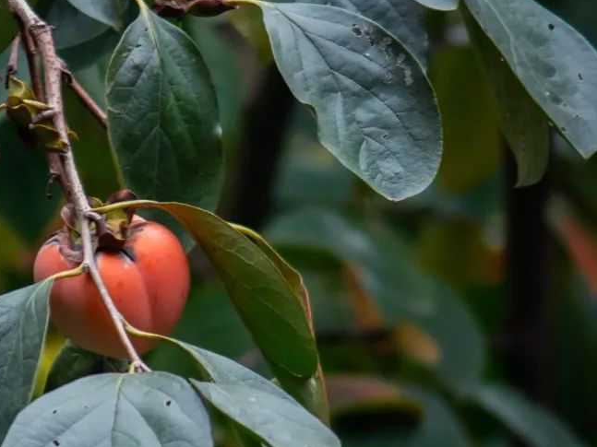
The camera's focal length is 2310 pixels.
| gripper opening for the ripe persimmon at (125, 282) | 0.06 m. |
| depth to the ripe persimmon at (125, 282) | 0.92 m. |
